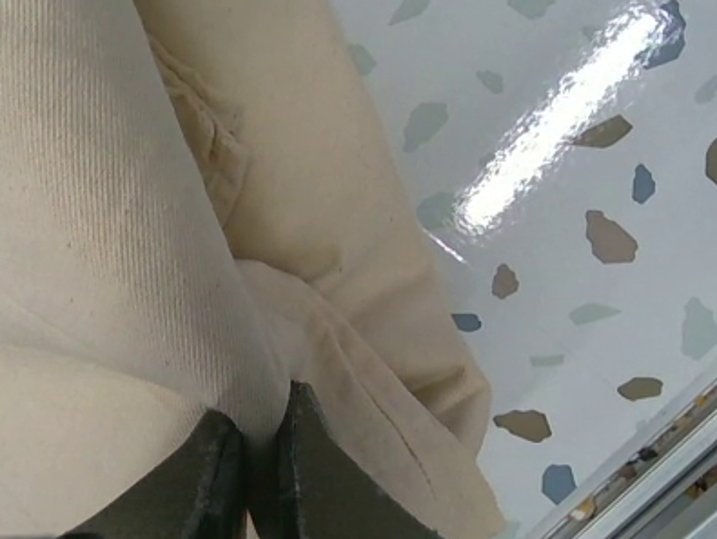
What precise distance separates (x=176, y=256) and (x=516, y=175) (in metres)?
0.126

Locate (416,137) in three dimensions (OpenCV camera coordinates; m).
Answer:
(0.017, -0.040, 0.215)

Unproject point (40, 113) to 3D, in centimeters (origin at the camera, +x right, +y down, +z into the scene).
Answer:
(-5.6, -2.8, 12.2)

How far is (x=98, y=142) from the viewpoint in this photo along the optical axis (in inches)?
4.86

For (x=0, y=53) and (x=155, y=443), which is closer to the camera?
(x=0, y=53)

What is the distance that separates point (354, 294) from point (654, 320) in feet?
0.319

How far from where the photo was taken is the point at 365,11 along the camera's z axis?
20.5cm

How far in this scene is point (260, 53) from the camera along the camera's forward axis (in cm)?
20.0

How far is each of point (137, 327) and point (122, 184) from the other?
0.026 m

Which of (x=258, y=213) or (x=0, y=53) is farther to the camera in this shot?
(x=258, y=213)

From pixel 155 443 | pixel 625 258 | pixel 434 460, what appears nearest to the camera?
pixel 155 443

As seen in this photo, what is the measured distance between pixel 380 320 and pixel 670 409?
104mm

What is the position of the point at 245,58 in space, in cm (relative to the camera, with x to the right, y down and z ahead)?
(-3.2, -6.0, 19.9)

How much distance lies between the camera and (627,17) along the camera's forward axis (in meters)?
0.205

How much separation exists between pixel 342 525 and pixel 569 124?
0.545 ft

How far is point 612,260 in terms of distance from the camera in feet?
0.737

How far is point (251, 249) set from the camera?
20.5 cm

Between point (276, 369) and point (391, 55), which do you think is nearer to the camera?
point (276, 369)

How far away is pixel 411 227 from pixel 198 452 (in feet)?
0.423

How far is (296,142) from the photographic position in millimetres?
205

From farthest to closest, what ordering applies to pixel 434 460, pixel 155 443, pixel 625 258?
1. pixel 625 258
2. pixel 434 460
3. pixel 155 443

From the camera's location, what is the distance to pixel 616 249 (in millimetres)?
224

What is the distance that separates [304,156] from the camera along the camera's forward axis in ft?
0.674
